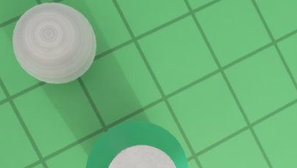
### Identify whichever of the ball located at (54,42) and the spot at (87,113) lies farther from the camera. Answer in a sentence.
It's the spot at (87,113).

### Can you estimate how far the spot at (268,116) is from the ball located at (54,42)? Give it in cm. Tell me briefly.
roughly 18.2 centimetres

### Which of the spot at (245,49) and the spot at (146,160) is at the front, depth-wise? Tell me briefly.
Closer: the spot at (146,160)

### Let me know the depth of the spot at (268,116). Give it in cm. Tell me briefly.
Depth: 32.9 centimetres.

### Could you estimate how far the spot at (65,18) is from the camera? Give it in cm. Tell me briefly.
Around 27.6 centimetres.

